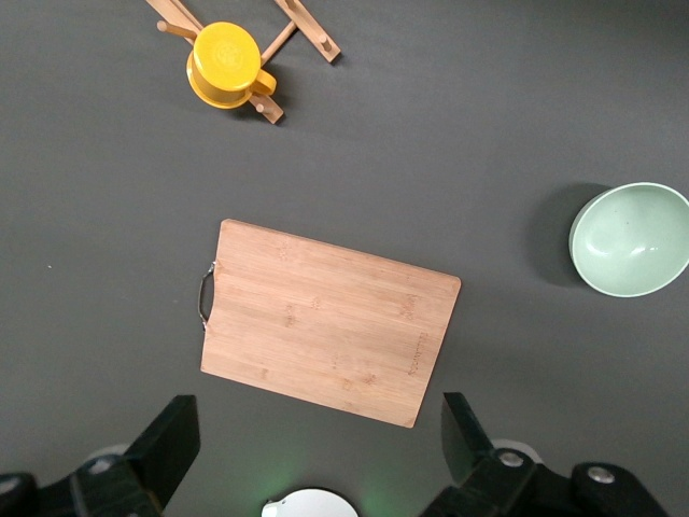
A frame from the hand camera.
Input: Tell me if the point at (237, 494) is nearer to the camera than 1400 mm.
Output: yes
Input: Tell me how far into the scene the point at (214, 396) sits, measured from the camera. No need to be exact.
Output: 648 mm
Input: Work out how far the point at (313, 51) is from the camera's viewpoint. No need to be exact.
Output: 508 mm
Input: I want to know how far the point at (624, 124) is from the camera. No need to be exact.
Output: 493 mm
